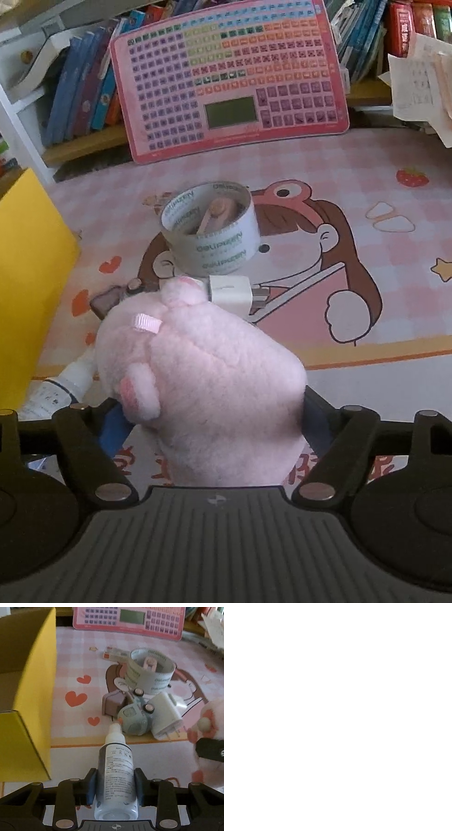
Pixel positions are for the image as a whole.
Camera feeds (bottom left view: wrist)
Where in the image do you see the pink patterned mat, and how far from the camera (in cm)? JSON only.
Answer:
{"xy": [74, 660], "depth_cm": 33.7}

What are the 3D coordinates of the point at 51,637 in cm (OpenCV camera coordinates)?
(-8.4, -11.3, 21.8)

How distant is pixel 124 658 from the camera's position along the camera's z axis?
34.4cm

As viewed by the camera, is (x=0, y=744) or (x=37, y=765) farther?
(x=37, y=765)

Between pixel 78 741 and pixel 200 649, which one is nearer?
pixel 78 741

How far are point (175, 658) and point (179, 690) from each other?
0.436 ft

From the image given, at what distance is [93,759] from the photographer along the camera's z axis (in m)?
0.212

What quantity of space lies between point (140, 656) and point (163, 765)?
20.4 centimetres

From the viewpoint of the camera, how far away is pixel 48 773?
0.557ft

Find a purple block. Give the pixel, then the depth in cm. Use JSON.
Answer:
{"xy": [113, 703], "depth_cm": 23.3}

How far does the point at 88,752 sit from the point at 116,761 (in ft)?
0.282

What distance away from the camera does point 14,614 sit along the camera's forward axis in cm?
20.7

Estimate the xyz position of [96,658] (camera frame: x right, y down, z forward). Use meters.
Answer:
(-0.032, -0.123, 0.349)

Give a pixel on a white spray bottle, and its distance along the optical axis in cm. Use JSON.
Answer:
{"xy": [117, 774], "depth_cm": 12.5}

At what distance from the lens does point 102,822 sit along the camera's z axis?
0.060 metres

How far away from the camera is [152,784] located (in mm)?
101

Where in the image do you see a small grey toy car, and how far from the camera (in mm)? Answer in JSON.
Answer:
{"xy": [135, 717], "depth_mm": 214}

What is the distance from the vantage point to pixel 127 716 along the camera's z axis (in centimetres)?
21.6

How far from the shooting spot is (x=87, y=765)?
20.5cm

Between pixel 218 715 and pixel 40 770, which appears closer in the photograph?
pixel 218 715

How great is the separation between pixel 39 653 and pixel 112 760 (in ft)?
0.400

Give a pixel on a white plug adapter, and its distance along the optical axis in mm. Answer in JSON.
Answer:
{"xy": [166, 715], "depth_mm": 221}
